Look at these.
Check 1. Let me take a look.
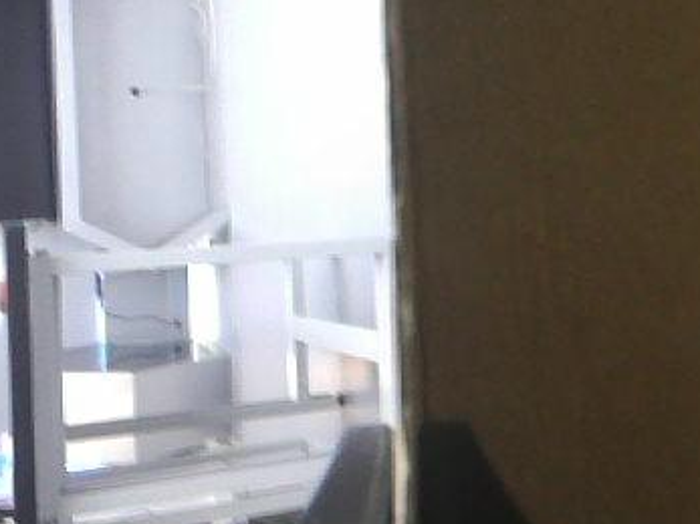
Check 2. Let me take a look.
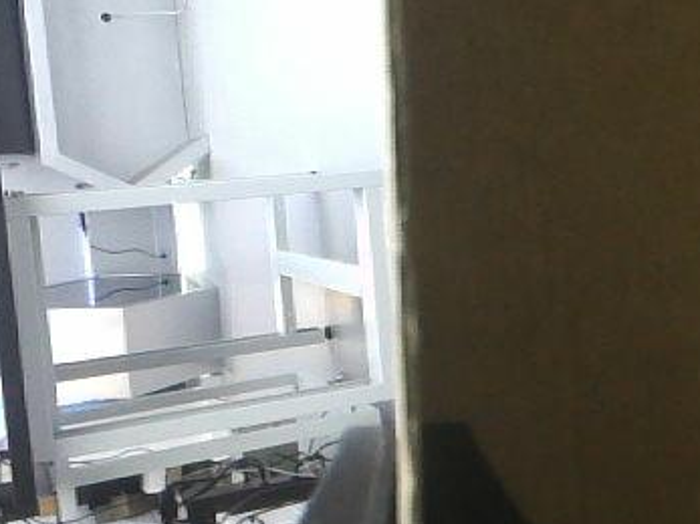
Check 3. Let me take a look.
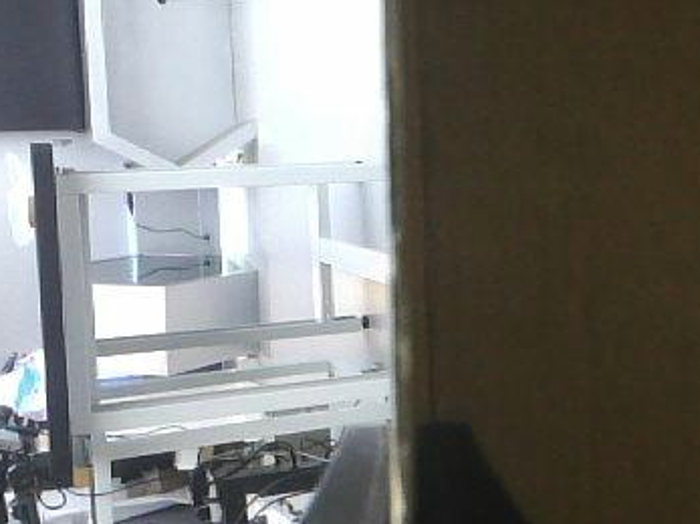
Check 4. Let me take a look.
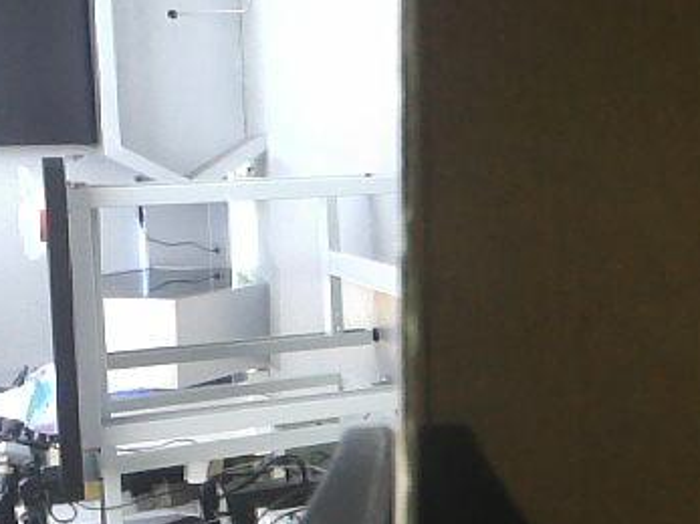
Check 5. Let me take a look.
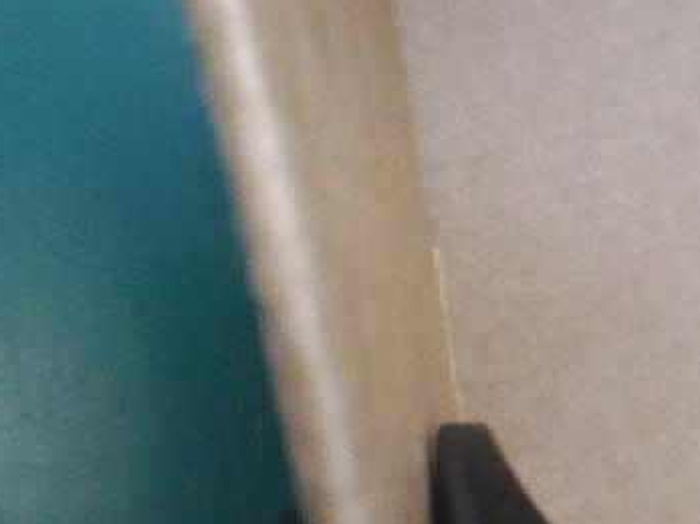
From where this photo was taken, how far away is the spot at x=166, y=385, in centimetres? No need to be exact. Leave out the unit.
18

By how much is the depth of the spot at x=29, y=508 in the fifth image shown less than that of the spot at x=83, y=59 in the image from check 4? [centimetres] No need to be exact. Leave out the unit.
513

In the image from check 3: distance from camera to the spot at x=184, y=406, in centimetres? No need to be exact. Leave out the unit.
294

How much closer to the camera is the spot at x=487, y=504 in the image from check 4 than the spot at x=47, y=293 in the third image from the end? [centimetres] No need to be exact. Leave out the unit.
238

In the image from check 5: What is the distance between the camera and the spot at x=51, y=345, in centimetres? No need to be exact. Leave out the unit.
18

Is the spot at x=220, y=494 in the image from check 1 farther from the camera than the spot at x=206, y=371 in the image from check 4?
no

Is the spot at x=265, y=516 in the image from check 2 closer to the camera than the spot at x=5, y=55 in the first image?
yes

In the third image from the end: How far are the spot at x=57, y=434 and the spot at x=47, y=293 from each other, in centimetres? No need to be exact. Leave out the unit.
36

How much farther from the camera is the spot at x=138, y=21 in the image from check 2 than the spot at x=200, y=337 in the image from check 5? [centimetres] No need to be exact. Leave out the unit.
515

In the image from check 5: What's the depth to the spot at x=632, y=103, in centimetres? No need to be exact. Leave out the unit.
15

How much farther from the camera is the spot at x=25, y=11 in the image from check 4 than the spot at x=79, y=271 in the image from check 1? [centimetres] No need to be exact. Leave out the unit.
264

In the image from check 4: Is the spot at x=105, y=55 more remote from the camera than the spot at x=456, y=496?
yes

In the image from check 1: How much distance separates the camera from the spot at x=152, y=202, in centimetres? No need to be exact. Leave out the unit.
545

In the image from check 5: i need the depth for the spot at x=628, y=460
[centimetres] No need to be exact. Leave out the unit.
16

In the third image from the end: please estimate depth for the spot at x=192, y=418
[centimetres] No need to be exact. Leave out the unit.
297

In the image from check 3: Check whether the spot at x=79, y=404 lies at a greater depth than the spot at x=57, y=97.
no

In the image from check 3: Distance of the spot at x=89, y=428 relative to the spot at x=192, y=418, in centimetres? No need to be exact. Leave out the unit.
34

